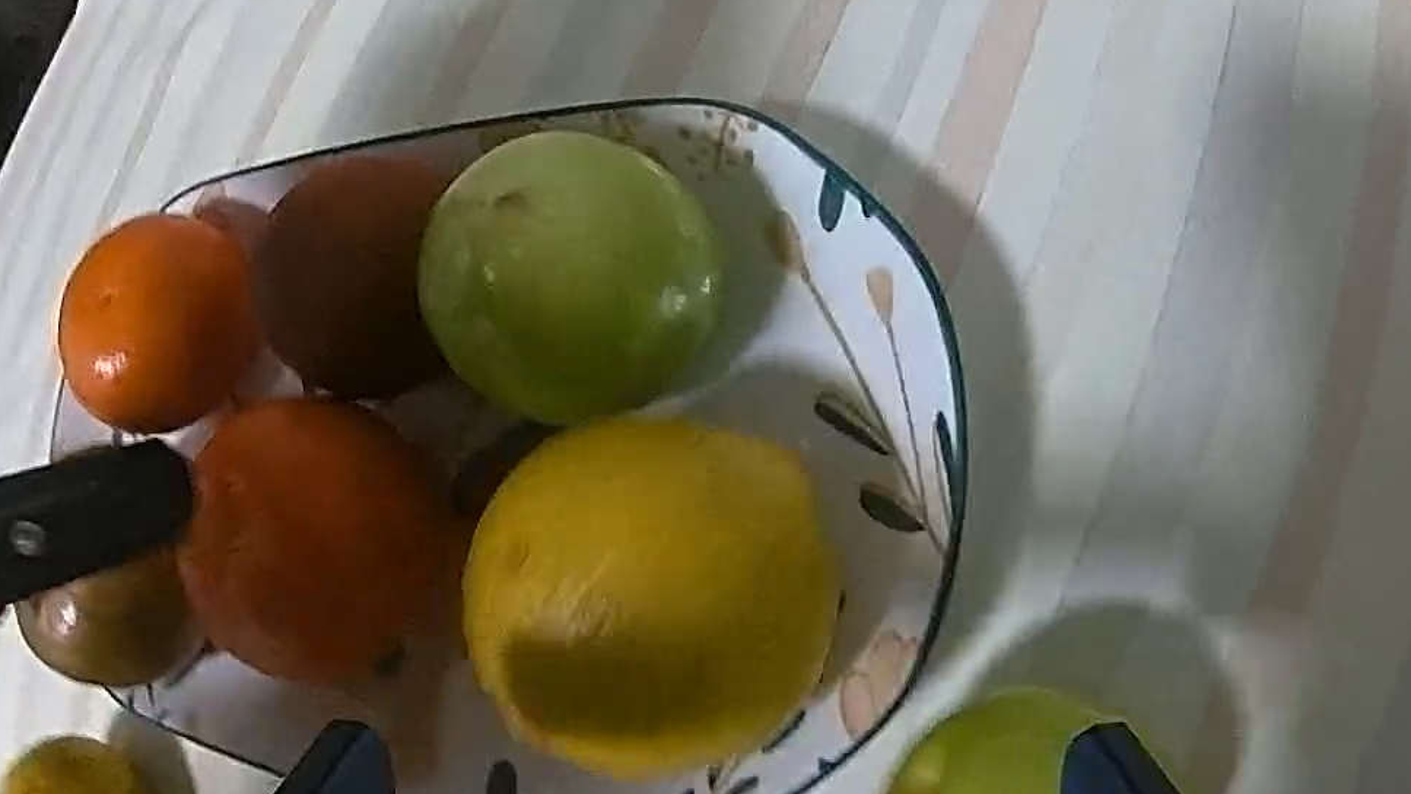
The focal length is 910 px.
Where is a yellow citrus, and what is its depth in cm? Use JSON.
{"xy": [652, 583], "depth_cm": 13.2}
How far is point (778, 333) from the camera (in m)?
0.183
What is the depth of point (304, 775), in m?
0.095
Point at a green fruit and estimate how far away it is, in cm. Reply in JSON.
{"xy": [571, 266], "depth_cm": 14.1}
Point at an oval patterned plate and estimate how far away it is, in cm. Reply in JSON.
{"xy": [830, 358], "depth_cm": 17.6}
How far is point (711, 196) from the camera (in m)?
0.181
